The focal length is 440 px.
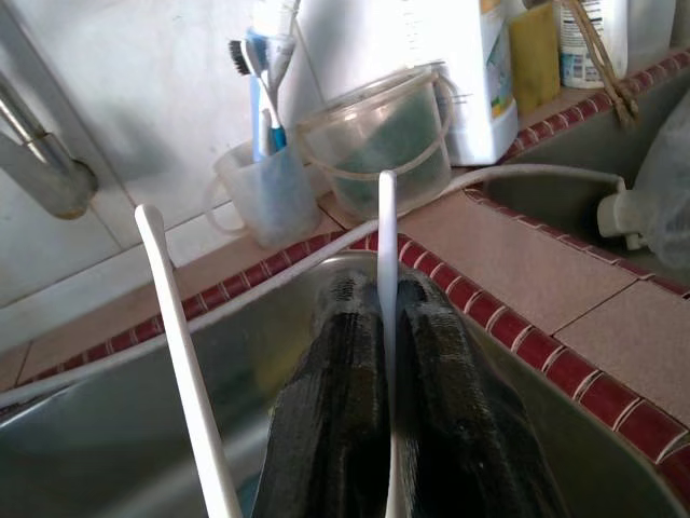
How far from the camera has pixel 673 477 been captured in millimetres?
158

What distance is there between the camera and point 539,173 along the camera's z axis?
0.391 metres

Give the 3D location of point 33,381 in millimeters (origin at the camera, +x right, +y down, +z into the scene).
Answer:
(-236, 92, 323)

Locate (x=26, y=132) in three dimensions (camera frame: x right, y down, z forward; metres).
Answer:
(-0.217, -0.085, 0.290)

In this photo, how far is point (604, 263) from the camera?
24.6 centimetres

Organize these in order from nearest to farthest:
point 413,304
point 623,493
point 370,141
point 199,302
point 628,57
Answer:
point 413,304, point 623,493, point 370,141, point 199,302, point 628,57

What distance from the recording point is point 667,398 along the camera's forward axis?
0.571 ft

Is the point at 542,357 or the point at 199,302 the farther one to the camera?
the point at 199,302

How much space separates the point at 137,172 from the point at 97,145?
34 mm

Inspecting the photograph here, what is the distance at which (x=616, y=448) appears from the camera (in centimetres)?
17.8

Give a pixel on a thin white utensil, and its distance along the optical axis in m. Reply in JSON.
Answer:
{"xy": [386, 270], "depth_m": 0.092}

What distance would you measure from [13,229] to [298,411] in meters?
0.382

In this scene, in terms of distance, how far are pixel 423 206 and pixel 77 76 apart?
28.0 centimetres

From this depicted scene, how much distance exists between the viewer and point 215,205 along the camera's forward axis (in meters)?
0.394

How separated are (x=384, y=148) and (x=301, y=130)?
6.5 centimetres

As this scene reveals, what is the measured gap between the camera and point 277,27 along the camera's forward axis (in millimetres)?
285

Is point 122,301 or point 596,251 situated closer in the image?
point 596,251

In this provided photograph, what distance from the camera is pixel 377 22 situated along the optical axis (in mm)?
386
